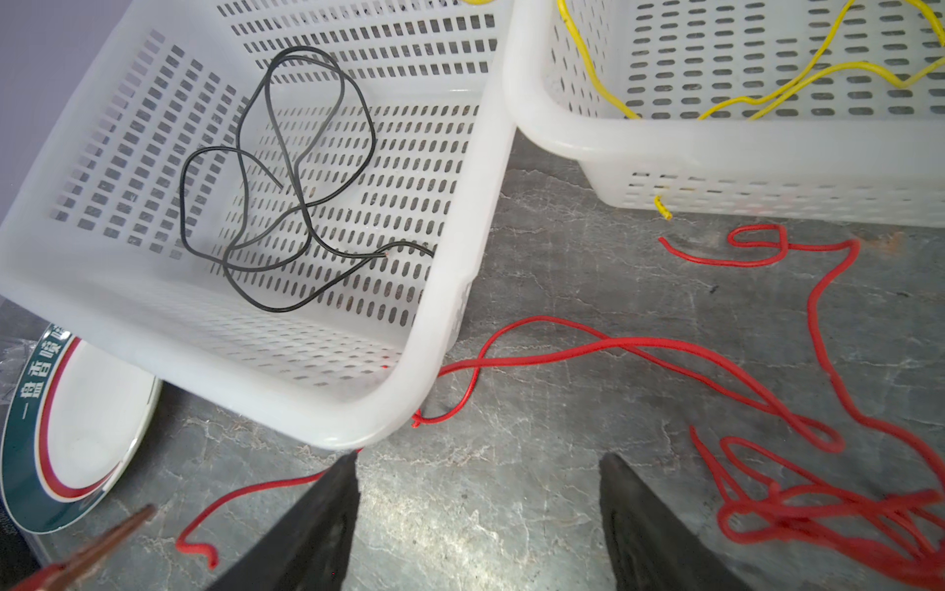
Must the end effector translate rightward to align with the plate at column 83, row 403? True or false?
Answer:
false
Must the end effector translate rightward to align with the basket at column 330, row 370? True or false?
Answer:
false
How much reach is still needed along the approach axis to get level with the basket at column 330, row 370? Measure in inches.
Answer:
2.2 inches
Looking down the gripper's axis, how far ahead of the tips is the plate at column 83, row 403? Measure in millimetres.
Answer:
168 millimetres
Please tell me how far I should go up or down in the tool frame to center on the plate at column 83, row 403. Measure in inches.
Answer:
down 5.5 inches
